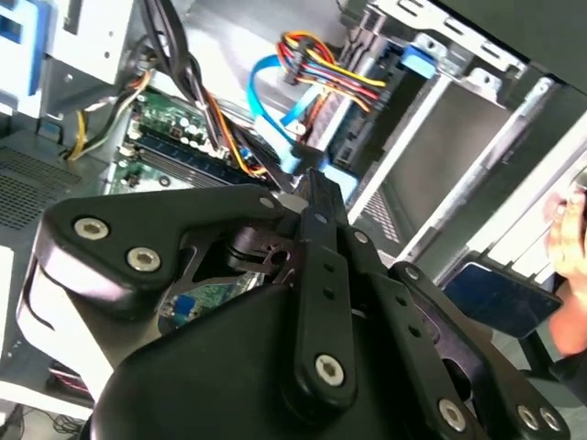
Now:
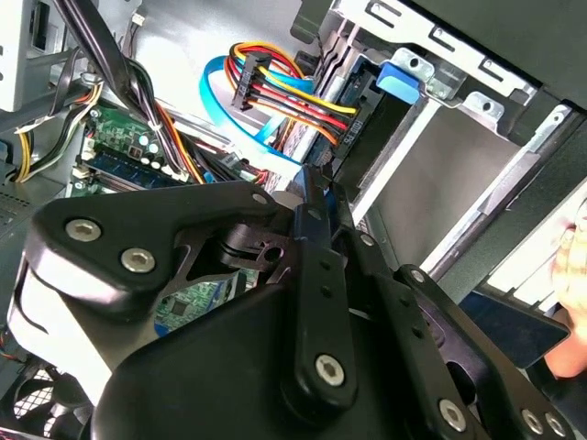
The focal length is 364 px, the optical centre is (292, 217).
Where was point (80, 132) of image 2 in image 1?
[127, 115]
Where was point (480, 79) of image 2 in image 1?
[482, 57]
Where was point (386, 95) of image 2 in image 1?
[408, 71]
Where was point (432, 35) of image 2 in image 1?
[446, 22]
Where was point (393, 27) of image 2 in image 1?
[416, 16]
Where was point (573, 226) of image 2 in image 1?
[564, 202]
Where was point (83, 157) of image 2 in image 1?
[131, 136]
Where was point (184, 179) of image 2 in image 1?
[220, 156]
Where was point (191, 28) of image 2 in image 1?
[228, 23]
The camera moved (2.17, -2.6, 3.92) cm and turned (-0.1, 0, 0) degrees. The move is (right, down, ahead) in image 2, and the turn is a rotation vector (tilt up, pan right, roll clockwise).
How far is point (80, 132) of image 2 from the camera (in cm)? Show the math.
Match in image 1: (127, 115)
Lens distortion: small
With the camera's turn undone = (127, 115) rotated by (0.1, 0, 0) degrees = (127, 114)
Parallax in x = 127 - 80 = 47 px
Pixels from centre = 127 - 292 = -165 px
Depth = (focal length × move right - pixels from centre × move ahead) / parallax = (364 × 2.17 - (-165) × 3.92) / 47 = (789.88 - (-646.8)) / 47 = 1436.68 / 47 = 30.6 cm
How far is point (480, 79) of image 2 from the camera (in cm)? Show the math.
Match in image 1: (482, 57)
Lens distortion: small
With the camera's turn undone = (482, 57) rotated by (0.1, 0, 0) degrees = (482, 56)
Parallax in y = 56 - 79 = -23 px
Pixels from centre = 56 - 217 = -161 px
Depth = (focal length × move down - pixels from centre × move ahead) / parallax = (364 × (-2.6) - (-161) × 3.92) / (-23) = (-946.4 - (-631.12)) / (-23) = -315.28 / (-23) = 13.7 cm
